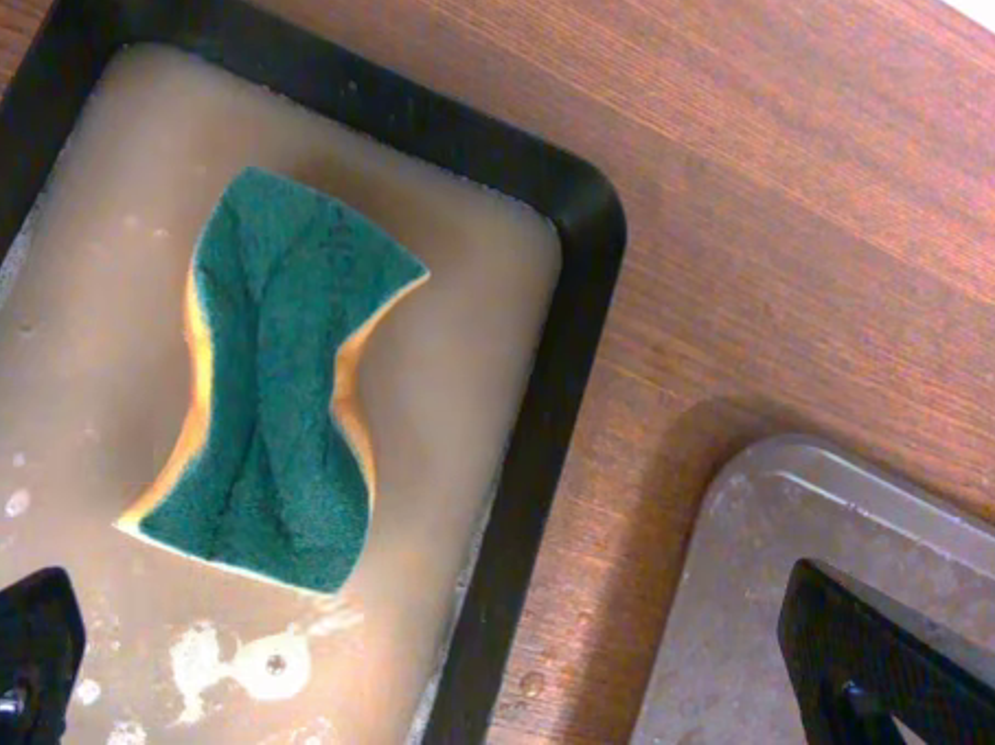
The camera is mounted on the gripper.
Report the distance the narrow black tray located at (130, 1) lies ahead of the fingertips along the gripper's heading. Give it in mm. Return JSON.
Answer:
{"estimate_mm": 174}
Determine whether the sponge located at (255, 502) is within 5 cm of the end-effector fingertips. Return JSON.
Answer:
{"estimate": false}
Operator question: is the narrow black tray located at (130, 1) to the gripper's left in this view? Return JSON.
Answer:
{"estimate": true}
